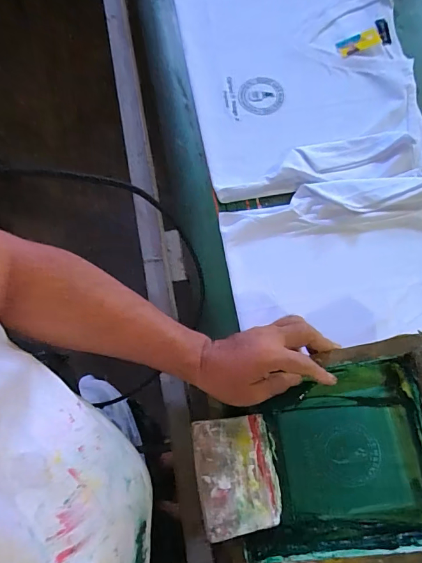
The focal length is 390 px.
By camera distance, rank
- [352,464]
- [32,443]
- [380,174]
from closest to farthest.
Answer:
[32,443], [352,464], [380,174]

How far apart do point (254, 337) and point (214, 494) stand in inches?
7.00

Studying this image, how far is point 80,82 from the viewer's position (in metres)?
1.460

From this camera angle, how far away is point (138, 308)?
446 mm

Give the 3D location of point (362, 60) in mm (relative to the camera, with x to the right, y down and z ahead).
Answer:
(256, -357, 681)

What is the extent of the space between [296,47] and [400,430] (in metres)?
0.630

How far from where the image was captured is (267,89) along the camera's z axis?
2.229ft

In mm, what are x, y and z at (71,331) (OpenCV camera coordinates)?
(-141, 56, 416)

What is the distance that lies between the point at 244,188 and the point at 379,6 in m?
0.416

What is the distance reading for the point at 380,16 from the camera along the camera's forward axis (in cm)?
70.4

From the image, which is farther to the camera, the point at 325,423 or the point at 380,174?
the point at 380,174

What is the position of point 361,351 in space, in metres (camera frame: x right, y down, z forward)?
(0.176, 0.084, 0.438)

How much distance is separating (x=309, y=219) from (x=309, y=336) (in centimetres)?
21.3

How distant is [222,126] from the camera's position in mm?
671

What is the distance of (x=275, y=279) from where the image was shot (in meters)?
0.559

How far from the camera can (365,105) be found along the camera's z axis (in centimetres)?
64.6

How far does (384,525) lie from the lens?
15.79 inches

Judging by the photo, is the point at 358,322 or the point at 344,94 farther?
the point at 344,94

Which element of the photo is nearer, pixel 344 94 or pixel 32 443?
pixel 32 443

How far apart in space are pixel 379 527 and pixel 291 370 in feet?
0.682

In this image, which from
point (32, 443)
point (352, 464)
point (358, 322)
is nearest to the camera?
point (32, 443)

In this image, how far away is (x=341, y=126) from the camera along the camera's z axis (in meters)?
0.635

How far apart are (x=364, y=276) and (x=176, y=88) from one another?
1.438ft
